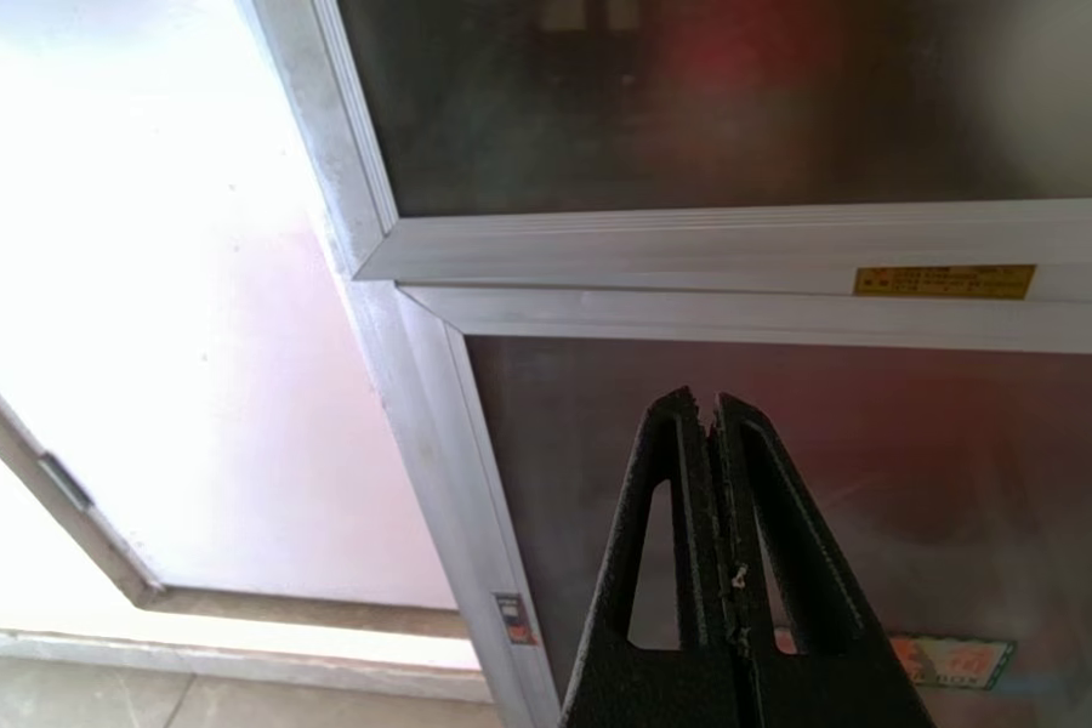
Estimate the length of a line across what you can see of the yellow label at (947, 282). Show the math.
Physical size ≈ 8.7 cm
Edges: (854, 282), (1030, 282)
Size in pixels = 1030 - 854 = 176 px
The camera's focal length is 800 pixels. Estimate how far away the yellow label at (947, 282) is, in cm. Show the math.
Distance = focal length × physical size / size in pixels = 800 × 8.7 / 176 = 39.5 cm
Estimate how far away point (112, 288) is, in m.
0.792
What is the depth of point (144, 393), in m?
0.901
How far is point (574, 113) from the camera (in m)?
0.387
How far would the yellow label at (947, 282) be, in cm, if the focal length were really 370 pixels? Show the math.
Distance = focal length × physical size / size in pixels = 370 × 8.7 / 176 = 18.3 cm
